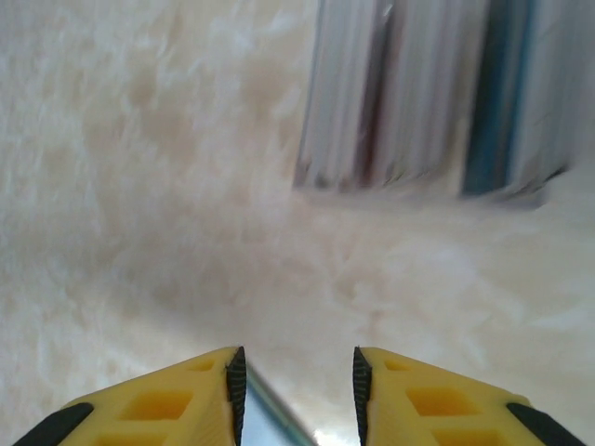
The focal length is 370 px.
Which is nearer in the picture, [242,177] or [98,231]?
[242,177]

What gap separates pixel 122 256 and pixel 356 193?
0.710 feet

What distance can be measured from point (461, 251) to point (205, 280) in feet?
0.554

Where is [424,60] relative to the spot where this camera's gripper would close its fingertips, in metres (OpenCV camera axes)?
(0.043, -0.093, 0.033)

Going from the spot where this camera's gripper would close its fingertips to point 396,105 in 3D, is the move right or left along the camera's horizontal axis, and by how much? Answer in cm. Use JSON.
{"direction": "right", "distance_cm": 3.5}

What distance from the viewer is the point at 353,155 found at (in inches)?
5.73

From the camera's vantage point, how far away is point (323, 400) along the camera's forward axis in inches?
8.14

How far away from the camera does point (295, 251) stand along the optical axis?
0.223 metres

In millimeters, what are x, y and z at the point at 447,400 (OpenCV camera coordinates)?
(29, 34, 71)

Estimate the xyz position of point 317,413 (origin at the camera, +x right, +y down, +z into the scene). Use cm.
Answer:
(1.1, 10.7, 20.8)

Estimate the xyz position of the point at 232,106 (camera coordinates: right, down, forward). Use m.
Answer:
(-0.046, -0.085, 0.257)

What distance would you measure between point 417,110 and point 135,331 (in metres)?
0.273

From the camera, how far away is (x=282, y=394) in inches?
8.70

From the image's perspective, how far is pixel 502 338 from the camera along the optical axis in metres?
0.164

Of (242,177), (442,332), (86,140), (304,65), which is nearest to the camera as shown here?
(442,332)

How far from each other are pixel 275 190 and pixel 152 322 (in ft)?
0.493

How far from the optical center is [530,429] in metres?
0.055

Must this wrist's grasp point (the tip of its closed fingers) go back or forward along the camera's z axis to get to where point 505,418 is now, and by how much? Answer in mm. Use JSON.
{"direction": "back", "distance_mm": 35}

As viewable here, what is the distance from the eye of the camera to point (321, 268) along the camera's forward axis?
0.213 m

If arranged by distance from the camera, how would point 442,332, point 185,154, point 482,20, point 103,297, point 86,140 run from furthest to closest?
point 86,140 > point 103,297 > point 185,154 > point 442,332 > point 482,20

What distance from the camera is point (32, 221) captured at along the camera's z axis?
401 millimetres

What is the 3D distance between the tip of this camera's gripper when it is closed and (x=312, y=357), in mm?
126

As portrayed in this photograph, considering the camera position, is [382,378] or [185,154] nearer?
[382,378]

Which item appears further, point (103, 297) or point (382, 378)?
point (103, 297)

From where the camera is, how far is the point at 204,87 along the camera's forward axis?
27.3 cm

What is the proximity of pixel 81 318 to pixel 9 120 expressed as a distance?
0.289 meters

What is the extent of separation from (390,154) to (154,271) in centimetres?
22.3
